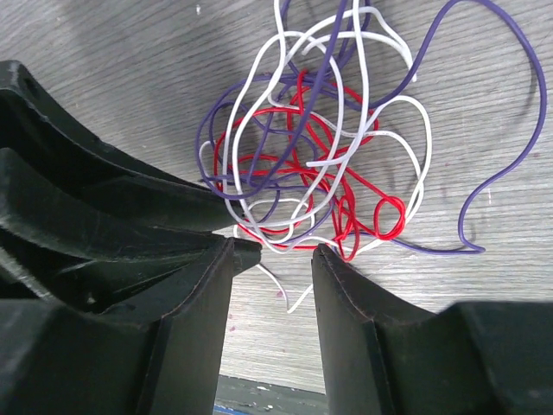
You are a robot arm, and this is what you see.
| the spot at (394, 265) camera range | 19.1 cm |
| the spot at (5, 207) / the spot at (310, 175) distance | 12.7 cm |
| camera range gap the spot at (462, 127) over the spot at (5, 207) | 6.5 cm |
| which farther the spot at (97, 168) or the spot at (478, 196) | The spot at (478, 196) |
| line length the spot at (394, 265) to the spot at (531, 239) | 6.5 cm |
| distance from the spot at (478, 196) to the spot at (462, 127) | 3.4 cm |
